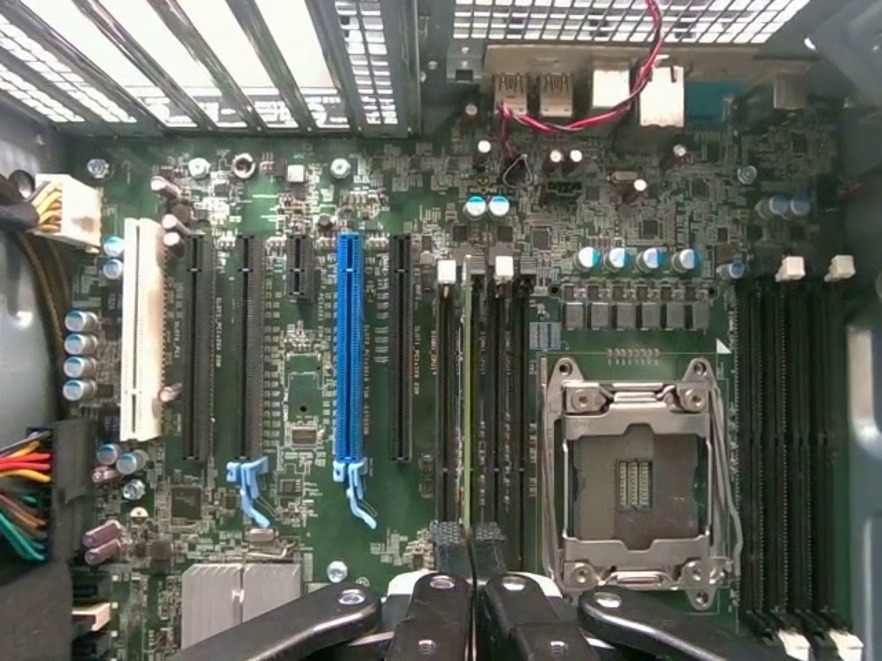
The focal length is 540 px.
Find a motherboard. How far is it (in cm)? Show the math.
Position in the image: (473, 331)
Opposite edges: (71, 399), (840, 366)
Apparent span = √((840 - 71)² + (399 - 366)²) = 770 px
Physical span ≈ 31.6 cm
Distance from the camera = focal length × physical span / apparent span = 540 × 31.6 / 770 = 22.2 cm
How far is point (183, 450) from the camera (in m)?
0.212
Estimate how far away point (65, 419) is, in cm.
22.2
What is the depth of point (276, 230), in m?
0.225
